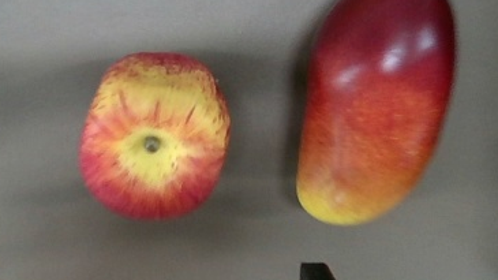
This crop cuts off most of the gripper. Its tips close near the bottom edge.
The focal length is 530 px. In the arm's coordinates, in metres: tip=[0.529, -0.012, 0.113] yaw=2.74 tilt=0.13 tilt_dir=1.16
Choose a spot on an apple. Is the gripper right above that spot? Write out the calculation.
Apple: at (156, 133)
Spot straight below the gripper: (155, 197)
Gap right in the picture ≈ 0.000 m
Gap up in the picture ≈ 0.027 m
Picture right, in the arm's axes = (cos(yaw), sin(yaw)) = (cos(2.74), sin(2.74)) = (-0.920, 0.391)
Picture up, in the arm's axes = (-sin(yaw), cos(yaw)) = (-0.391, -0.920)
Move = gap right * picture right + gap up * picture up = 0.000 * (-0.920, 0.391) + 0.027 * (-0.391, -0.920) = (-0.011, -0.025) m
Goal = tip + move = (0.529, -0.012) + (-0.011, -0.025) = (0.518, -0.037) m
Distance to move = sqrt((-0.011)^2 + (-0.025)^2) = 0.027 m
Lined up (within 0.02 m)? 0.027 >= 0.02, so no
